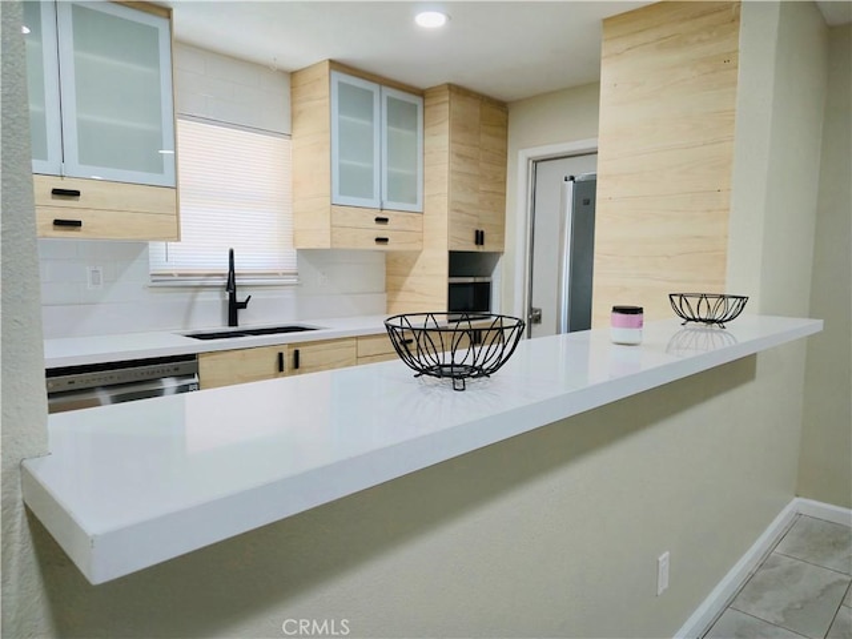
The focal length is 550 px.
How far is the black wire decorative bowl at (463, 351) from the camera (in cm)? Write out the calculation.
Edge pixels: (384, 325), (525, 328)
Real size ≈ 27.3 cm
Apparent size = √((525 - 384)² + (328 - 325)²) = 141 px
Distance from the camera = focal length × real size / apparent size = 550 × 27.3 / 141 = 106.5 cm
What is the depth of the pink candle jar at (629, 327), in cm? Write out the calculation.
Edge pixels: (626, 305), (626, 344)
Real size ≈ 11.0 cm
Apparent size = 344 - 305 = 39 px
Distance from the camera = focal length × real size / apparent size = 550 × 11.0 / 39 = 155.1 cm
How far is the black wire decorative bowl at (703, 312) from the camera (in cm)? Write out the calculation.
Edge pixels: (668, 296), (748, 300)
Real size ≈ 31.7 cm
Apparent size = √((748 - 668)² + (300 - 296)²) = 80 px
Distance from the camera = focal length × real size / apparent size = 550 × 31.7 / 80 = 217.9 cm
